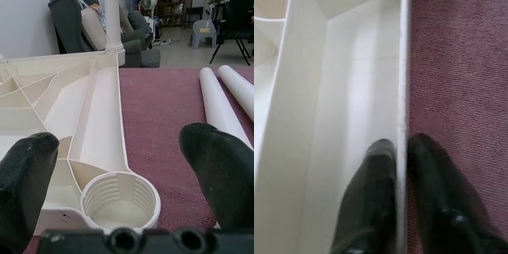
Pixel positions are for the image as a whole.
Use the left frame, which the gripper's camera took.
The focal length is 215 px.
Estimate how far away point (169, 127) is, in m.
0.284
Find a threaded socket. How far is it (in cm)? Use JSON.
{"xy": [118, 198], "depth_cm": 16.7}
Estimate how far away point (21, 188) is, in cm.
6.3
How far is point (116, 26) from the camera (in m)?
0.467
